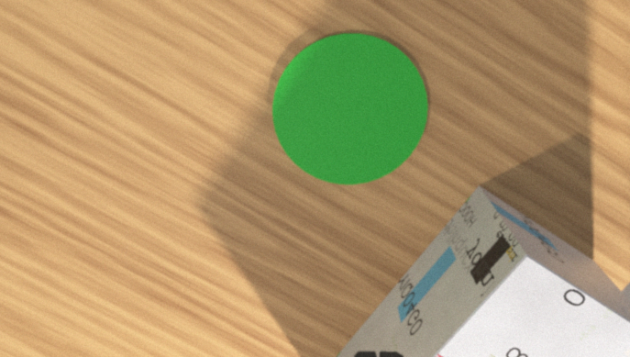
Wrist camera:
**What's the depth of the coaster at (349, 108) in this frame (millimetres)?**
335 millimetres.

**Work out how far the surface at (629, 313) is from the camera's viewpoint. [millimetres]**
300 millimetres.

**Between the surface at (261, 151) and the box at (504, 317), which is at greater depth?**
The surface at (261, 151).

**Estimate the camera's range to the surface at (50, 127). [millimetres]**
345 millimetres.

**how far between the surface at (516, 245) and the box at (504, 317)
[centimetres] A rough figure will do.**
4 centimetres.

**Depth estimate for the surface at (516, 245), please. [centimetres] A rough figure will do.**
28 centimetres.

